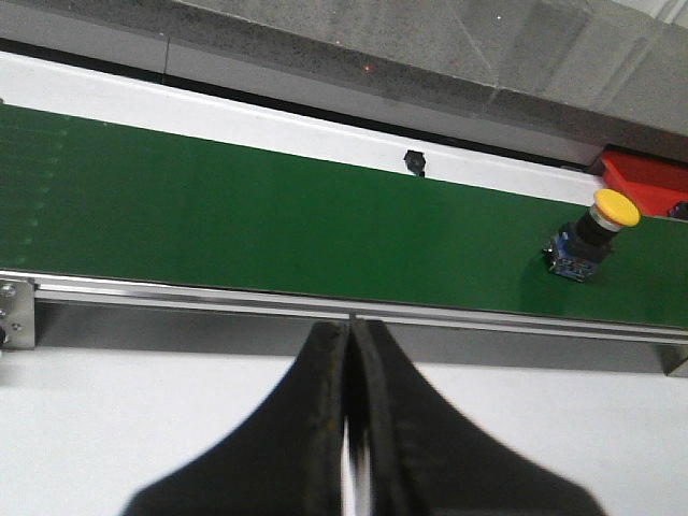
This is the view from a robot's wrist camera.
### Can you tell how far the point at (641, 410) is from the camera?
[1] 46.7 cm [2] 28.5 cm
[1] 46.7 cm

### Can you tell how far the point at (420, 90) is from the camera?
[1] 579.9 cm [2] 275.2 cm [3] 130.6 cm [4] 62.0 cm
[4] 62.0 cm

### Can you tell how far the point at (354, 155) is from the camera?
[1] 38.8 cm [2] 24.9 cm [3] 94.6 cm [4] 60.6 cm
[4] 60.6 cm

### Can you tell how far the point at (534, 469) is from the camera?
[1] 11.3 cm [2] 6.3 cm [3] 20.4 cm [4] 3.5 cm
[2] 6.3 cm

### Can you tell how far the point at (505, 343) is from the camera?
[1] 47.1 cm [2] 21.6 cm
[1] 47.1 cm

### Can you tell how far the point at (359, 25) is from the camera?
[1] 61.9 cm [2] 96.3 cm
[1] 61.9 cm

